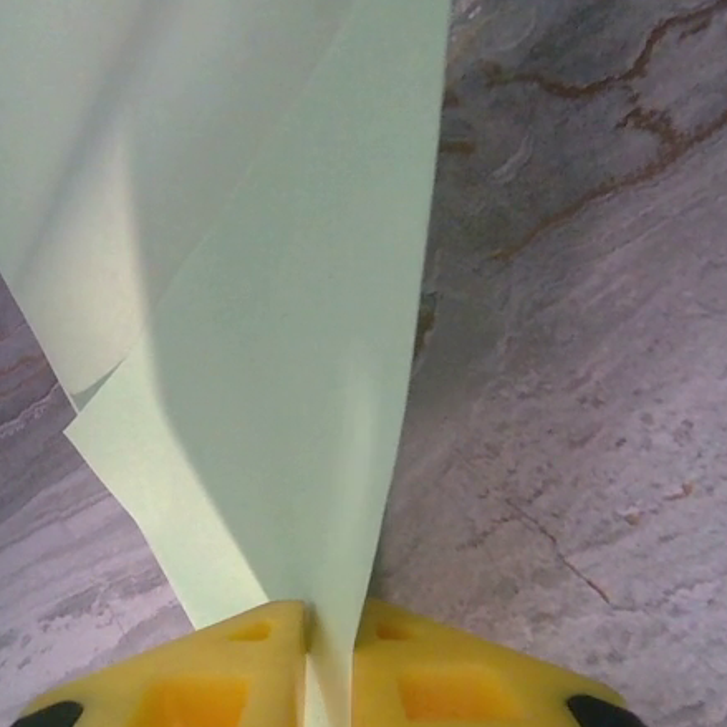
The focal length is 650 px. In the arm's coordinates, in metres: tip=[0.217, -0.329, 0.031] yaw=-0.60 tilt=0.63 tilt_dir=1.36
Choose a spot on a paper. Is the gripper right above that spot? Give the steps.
Paper: pixel (192, 174)
Where the gripper would land: (341, 615)
Offset right in the picture ≈ -0.028 m
Offset up in the picture ≈ 0.080 m
Picture right, in the arm's axes = (cos(yaw), sin(yaw)) = (cos(-0.60), sin(-0.60)) = (0.825, -0.565)
Picture up, in the arm's axes = (-sin(yaw), cos(yaw)) = (0.565, 0.825)
Move = offset right × picture right + offset up × picture up = -0.028 × (0.825, -0.565) + 0.080 × (0.565, 0.825) = (0.022, 0.082) m
Target = tip + move = (0.217, -0.329) + (0.022, 0.082) = (0.239, -0.247) m
Length of the move = √(0.022² + 0.082²) = 0.085 m
Lined up (within 0.02 m)? 0.085 ≥ 0.02, so no
